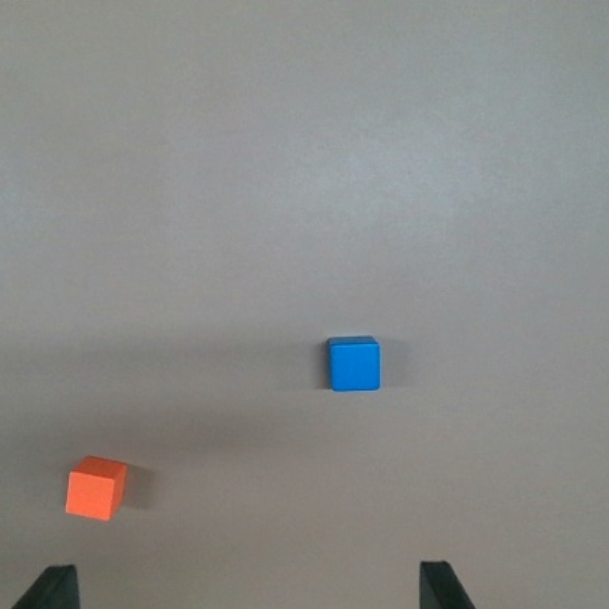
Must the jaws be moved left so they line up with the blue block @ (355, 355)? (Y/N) N
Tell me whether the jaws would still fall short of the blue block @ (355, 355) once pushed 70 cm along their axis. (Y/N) N
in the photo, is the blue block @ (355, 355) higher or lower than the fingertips higher
